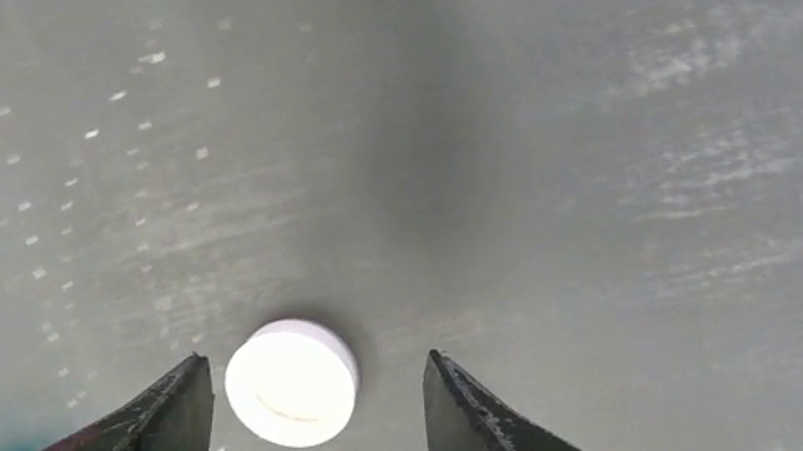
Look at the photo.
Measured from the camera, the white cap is 0.208 m away.
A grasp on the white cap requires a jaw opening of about 0.040 m.
